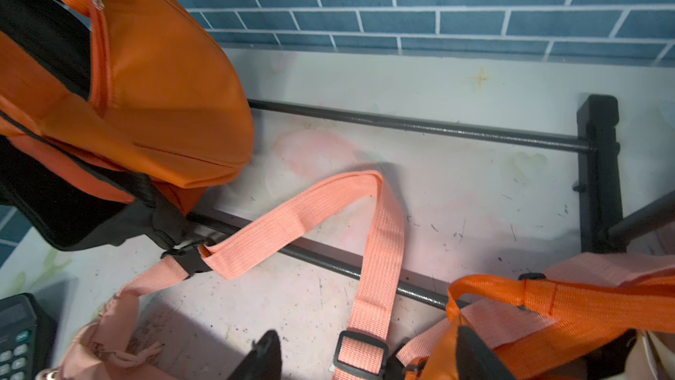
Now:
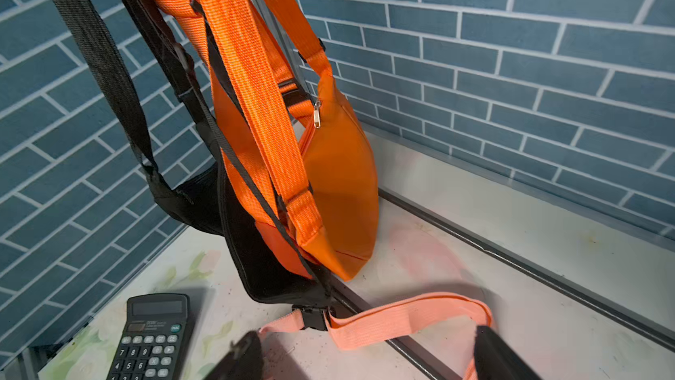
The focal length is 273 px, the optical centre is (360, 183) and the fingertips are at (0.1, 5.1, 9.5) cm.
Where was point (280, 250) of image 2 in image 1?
[58, 165]
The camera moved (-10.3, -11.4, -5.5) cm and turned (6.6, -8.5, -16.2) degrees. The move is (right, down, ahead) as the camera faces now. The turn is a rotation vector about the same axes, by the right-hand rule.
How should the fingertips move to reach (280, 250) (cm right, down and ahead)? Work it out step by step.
Match in image 1: (58, 165)
Lens distortion: small
Corrected for the turn = (58, 165) rotated by (-6.6, 8.5, 16.2) degrees = (149, 130)
Parallax in x = 149 - 280 = -131 px
Pixels from centre = 149 - 360 = -211 px
Depth = (focal length * move right - pixels from centre * move ahead) / parallax = (273 * (-10.3) - (-211) * (-5.5)) / (-131) = (-2811.9 - 1160.5) / (-131) = -3972.4 / (-131) = 30.3 cm
Right of the camera: about -8.9 cm
Down from the camera: about 6.9 cm
From the fingertips = (right, down, depth) - fingertips = (-8.9, 6.9, 30.3) - (0.1, 5.1, 9.5) = (-9.0, 1.8, 20.8) cm
Between the fingers? no
